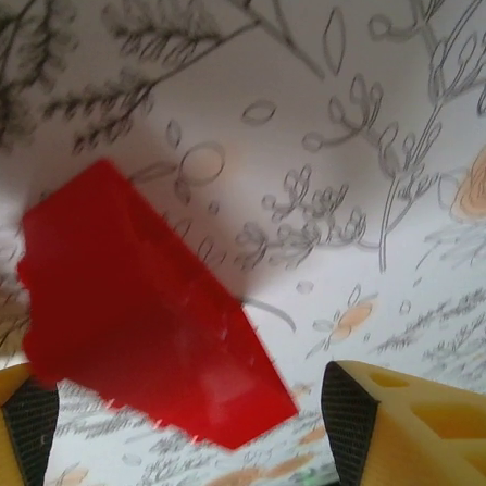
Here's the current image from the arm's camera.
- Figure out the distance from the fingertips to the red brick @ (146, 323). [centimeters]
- 4 centimetres
